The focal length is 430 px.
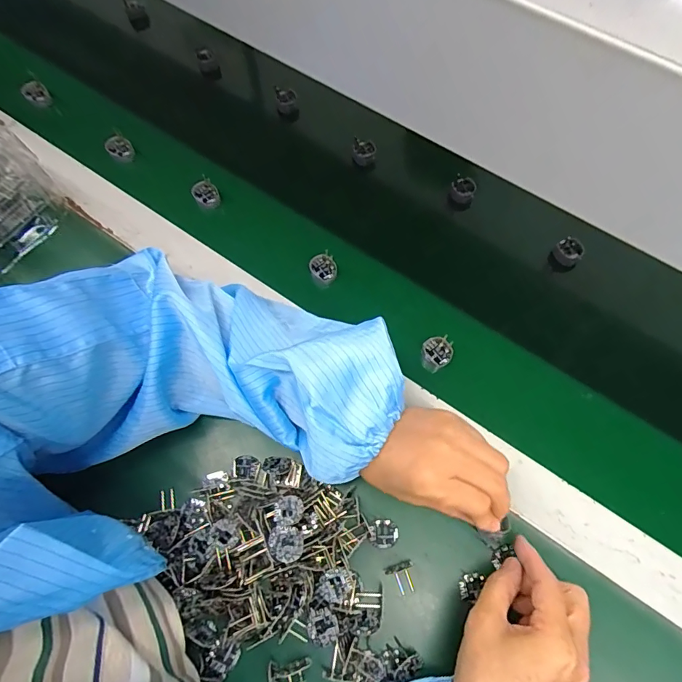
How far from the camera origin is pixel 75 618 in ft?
0.791

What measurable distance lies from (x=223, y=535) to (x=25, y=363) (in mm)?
183

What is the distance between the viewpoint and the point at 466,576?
1.091 ft

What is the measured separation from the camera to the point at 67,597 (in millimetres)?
203

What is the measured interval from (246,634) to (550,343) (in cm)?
65.5

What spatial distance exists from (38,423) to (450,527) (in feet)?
0.981

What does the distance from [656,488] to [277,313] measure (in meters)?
0.376

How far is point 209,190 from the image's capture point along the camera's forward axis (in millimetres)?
496

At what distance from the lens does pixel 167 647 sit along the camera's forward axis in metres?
0.282

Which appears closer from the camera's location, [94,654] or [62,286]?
[94,654]

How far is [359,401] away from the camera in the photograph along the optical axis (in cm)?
31.0

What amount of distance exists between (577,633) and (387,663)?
5.47 inches

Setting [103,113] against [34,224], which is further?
[103,113]

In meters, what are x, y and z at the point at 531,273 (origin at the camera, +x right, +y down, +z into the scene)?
(0.331, -0.117, 0.742)

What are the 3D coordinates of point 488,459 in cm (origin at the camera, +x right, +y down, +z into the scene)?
(10.8, 8.6, 30.6)

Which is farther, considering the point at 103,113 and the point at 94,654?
the point at 103,113

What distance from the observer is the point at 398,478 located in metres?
0.308

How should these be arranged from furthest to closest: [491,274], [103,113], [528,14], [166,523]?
[491,274] → [103,113] → [166,523] → [528,14]

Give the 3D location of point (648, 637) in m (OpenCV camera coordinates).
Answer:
(0.240, 0.231, 0.312)

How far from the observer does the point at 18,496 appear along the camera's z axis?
0.241 meters

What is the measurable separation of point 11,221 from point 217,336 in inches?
11.89

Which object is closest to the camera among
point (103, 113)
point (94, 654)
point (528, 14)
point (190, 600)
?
point (528, 14)

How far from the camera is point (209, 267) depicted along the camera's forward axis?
453 mm
